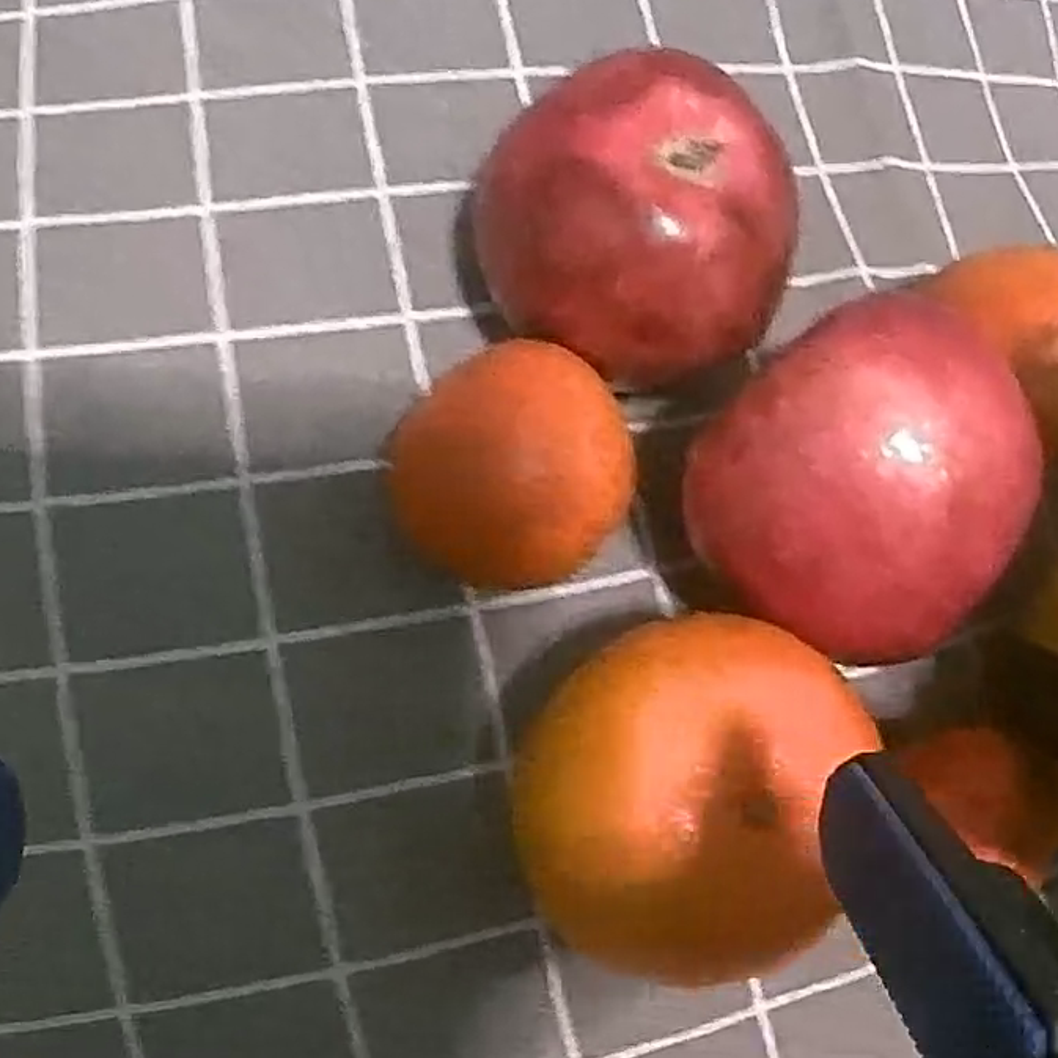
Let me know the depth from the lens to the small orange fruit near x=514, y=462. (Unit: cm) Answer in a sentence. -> Looking through the camera, the small orange fruit near x=514, y=462 is about 16.3 cm away.
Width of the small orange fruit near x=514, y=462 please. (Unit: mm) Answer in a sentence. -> Edge to edge, the small orange fruit near x=514, y=462 spans 45 mm.
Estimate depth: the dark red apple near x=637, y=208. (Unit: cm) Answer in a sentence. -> The camera is separated from the dark red apple near x=637, y=208 by 16.2 cm.
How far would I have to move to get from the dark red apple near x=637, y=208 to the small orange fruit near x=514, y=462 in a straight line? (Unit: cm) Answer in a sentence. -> Measured in 3D, the distance from the dark red apple near x=637, y=208 to the small orange fruit near x=514, y=462 is 5.0 cm.
